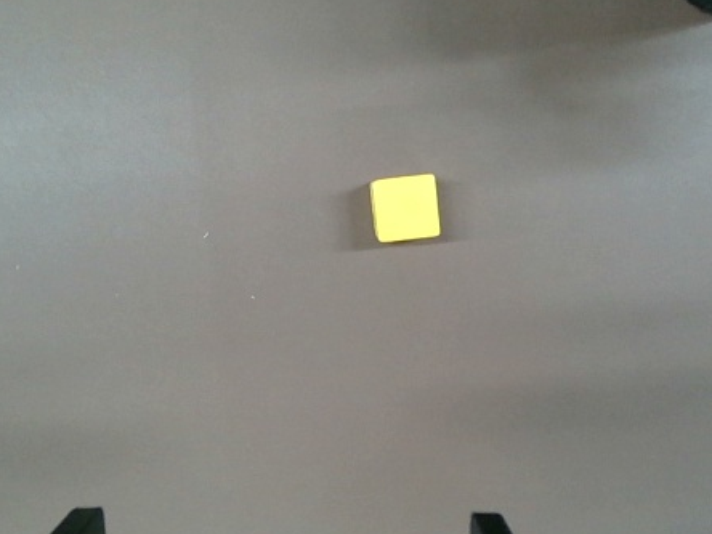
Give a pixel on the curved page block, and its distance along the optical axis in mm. Not in view
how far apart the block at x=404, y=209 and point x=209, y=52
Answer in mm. Approximately 215 mm
